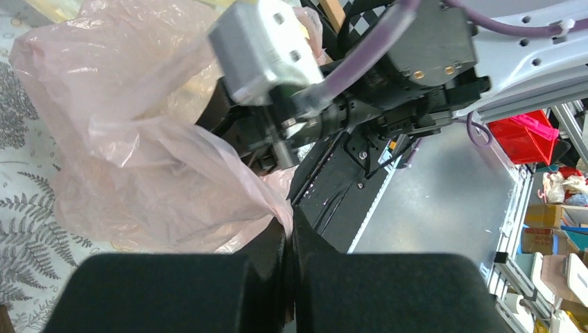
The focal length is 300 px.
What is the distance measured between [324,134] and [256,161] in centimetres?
5.7

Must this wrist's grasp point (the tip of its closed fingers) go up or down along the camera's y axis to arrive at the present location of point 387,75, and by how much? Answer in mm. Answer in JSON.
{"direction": "up", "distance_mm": 74}

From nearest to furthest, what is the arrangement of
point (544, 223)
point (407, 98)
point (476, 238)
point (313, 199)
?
point (407, 98) → point (313, 199) → point (476, 238) → point (544, 223)

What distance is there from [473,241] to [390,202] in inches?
10.99

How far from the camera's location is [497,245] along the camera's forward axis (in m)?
0.726

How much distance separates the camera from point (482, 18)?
0.234 meters

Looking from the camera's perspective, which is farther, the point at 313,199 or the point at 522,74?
the point at 313,199

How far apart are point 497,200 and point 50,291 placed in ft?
2.925

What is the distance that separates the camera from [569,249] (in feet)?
6.835

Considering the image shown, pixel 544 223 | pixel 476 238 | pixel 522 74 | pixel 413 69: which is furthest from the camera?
pixel 544 223

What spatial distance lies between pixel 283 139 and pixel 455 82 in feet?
0.523

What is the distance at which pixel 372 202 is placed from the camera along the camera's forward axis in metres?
0.528

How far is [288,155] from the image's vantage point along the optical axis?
0.191 metres

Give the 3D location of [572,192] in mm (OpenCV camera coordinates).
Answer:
(2582, 213, 2751)

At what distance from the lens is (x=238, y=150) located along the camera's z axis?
19.3cm

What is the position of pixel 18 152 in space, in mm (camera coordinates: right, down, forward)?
(-279, -18, 297)

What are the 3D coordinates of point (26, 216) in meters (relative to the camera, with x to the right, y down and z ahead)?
(-0.268, 0.046, 0.293)

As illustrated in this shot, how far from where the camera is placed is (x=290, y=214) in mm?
124

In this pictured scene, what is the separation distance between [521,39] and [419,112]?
9.3cm

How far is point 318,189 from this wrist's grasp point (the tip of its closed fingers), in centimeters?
32.9

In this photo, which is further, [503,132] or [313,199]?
[503,132]

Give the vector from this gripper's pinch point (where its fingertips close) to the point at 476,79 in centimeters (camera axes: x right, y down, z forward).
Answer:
(14.9, -9.2, 9.1)

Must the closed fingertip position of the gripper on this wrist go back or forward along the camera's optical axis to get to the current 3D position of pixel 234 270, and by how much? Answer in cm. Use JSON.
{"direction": "back", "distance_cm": 11.5}

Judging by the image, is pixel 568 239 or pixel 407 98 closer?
pixel 407 98

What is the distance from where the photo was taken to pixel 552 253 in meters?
1.911

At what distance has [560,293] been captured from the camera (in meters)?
1.855
